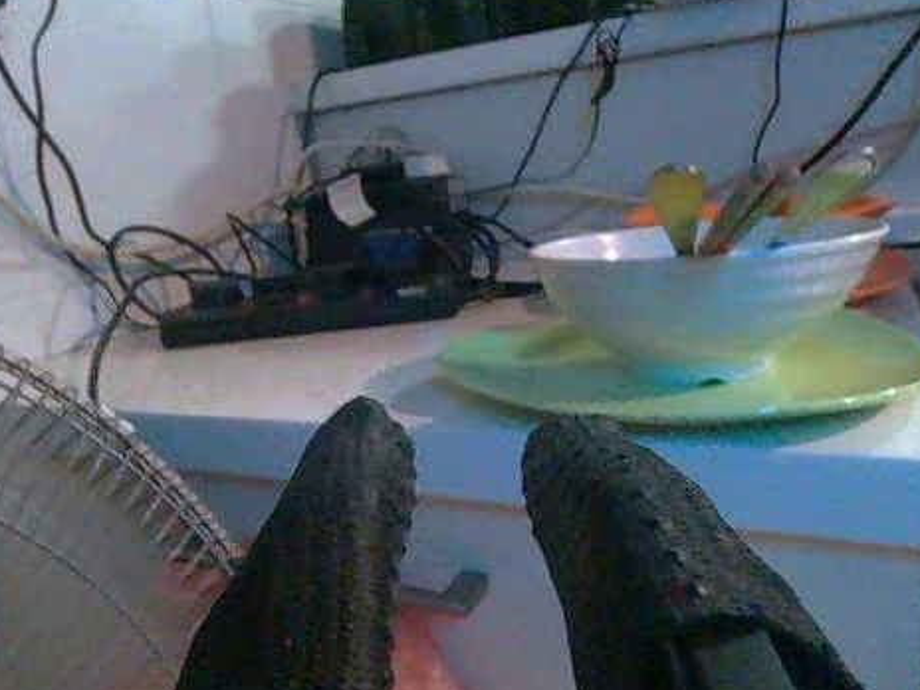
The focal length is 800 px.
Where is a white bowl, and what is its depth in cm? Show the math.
Location: (689, 320)
Endpoints: (562, 310), (845, 298)
Apparent span = √((845 − 562)² + (310 − 298)²) = 283 px
True span ≈ 12.2 cm
Distance from the camera = focal length × true span ÷ apparent span = 800 × 12.2 ÷ 283 = 34.5 cm
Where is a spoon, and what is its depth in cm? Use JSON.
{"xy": [675, 187], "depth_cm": 27.1}
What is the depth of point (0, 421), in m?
0.32
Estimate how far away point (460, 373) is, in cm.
41.0
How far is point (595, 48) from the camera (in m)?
0.77
